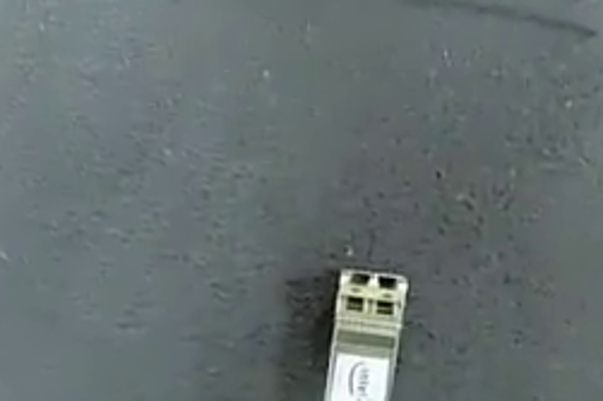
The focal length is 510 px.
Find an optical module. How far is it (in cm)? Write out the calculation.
Position in the image: (361, 399)
Edge pixels: (325, 392), (390, 400)
Span in the image = sqrt((390 - 325)**2 + (400 - 392)**2) = 65 px
Physical span ~ 1.4 cm
Depth = focal length * physical span / span in the image = 510 * 1.4 / 65 = 11.0 cm
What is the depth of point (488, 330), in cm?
11.2
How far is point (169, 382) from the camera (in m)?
0.114
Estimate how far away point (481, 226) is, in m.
0.114
